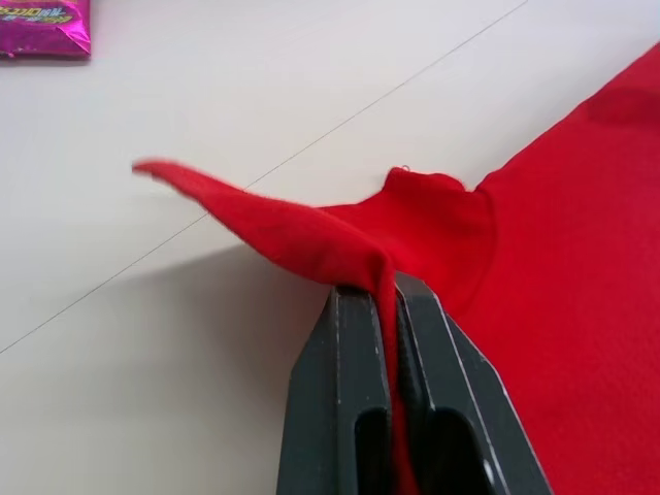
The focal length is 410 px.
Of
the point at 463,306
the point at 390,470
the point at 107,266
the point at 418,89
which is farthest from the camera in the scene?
the point at 418,89

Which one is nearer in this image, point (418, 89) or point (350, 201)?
point (350, 201)

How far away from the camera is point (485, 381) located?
6.0 cm

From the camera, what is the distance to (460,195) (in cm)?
14.1

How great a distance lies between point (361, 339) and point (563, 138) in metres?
0.16

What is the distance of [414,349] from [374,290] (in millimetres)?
13

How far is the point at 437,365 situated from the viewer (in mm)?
62

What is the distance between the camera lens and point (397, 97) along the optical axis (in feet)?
0.77

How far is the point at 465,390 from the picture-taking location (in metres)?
0.06

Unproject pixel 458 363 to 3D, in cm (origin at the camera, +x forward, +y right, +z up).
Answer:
(6.2, 2.0, -1.8)

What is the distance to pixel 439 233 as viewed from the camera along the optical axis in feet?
0.44

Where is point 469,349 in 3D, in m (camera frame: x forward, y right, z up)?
(0.064, 0.022, -0.016)

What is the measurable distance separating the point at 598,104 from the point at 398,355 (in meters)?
0.18

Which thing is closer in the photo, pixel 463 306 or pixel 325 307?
pixel 325 307

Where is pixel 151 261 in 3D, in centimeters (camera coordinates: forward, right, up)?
(15.5, -6.9, -0.6)

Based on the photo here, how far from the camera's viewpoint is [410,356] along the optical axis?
64 mm

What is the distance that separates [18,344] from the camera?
13.2cm

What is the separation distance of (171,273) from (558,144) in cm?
16.5

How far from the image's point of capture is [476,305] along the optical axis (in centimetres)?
10.9

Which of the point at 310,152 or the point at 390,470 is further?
the point at 310,152

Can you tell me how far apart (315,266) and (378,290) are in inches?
0.66

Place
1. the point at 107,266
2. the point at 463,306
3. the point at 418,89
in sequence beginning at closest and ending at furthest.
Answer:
the point at 463,306 < the point at 107,266 < the point at 418,89
